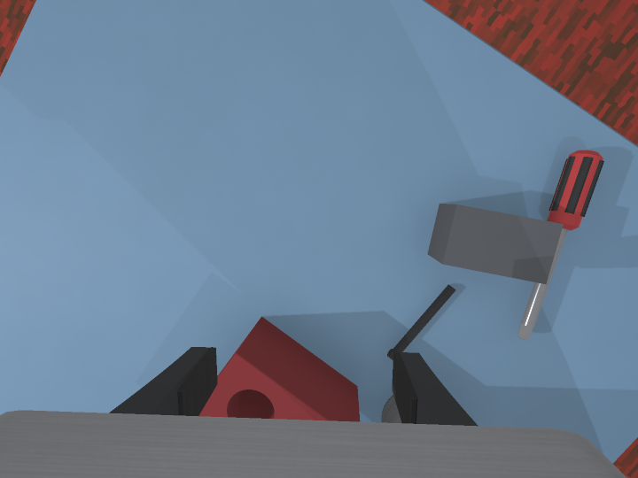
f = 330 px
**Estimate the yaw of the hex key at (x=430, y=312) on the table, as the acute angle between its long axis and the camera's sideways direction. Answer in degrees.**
53°

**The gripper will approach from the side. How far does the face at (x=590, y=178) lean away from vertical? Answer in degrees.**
82°

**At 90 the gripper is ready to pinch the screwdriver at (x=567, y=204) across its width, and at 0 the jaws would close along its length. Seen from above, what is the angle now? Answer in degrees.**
77°

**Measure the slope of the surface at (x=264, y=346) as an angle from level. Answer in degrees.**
90°

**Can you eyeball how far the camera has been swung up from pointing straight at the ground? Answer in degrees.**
8°

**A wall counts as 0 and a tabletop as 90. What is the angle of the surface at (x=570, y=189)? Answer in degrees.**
36°

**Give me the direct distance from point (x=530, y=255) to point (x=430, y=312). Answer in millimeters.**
75mm

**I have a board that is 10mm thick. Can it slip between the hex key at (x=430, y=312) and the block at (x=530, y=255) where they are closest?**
yes

